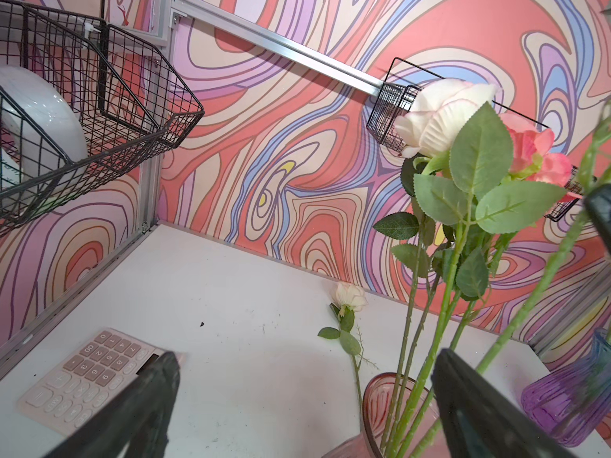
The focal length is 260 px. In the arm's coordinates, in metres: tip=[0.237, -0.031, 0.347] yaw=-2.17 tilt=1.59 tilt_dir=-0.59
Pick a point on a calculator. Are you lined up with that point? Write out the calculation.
Calculator: at (100, 368)
Going straight down, the gripper lands: below the image
Gap right in the image ≈ -0.166 m
Gap up in the image ≈ 0.179 m
Image right, in the arm's axes = (cos(yaw), sin(yaw)) = (cos(-2.17), sin(-2.17)) = (-0.564, -0.826)
Image up, in the arm's axes = (-sin(yaw), cos(yaw)) = (0.826, -0.564)
Move = gap right × image right + gap up × image up = -0.166 × (-0.564, -0.826) + 0.179 × (0.826, -0.564) = (0.241, 0.036) m
New position = tip + move = (0.237, -0.031) + (0.241, 0.036) = (0.478, 0.005) m
Distance to move = √(0.241² + 0.036²) = 0.244 m
Lined up (within 0.02 m)? 0.244 ≥ 0.02, so no
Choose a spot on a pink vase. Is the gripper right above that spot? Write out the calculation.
Pink vase: at (379, 403)
Going straight down, the gripper lands: below the image
Gap right in the image ≈ 0.133 m
Gap up in the image ≈ 0.094 m
Image right, in the arm's axes = (cos(yaw), sin(yaw)) = (cos(-2.17), sin(-2.17)) = (-0.564, -0.826)
Image up, in the arm's axes = (-sin(yaw), cos(yaw)) = (0.826, -0.564)
Move = gap right × image right + gap up × image up = 0.133 × (-0.564, -0.826) + 0.094 × (0.826, -0.564) = (0.003, -0.163) m
New position = tip + move = (0.237, -0.031) + (0.003, -0.163) = (0.240, -0.194) m
Distance to move = √(0.003² + (-0.163)²) = 0.163 m
Lined up (within 0.02 m)? 0.163 ≥ 0.02, so no
